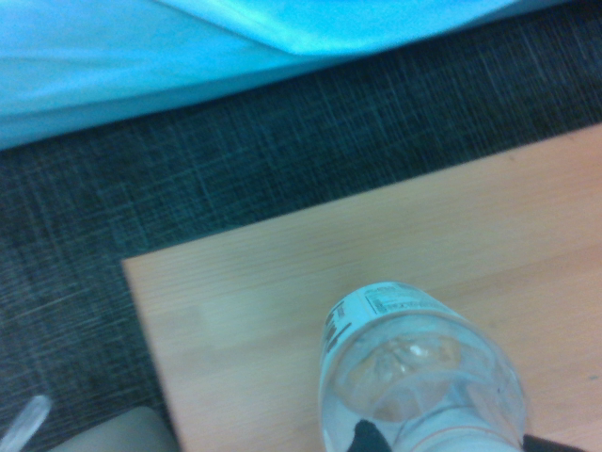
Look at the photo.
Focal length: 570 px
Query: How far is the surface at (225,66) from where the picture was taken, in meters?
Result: 0.539 m
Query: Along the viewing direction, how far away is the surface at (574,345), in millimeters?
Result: 351 mm
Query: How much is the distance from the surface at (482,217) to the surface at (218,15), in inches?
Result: 10.7 in
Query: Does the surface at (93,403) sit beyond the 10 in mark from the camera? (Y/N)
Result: Y
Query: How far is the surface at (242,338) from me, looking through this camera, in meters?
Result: 0.355 m
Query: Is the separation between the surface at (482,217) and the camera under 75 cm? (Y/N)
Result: Y
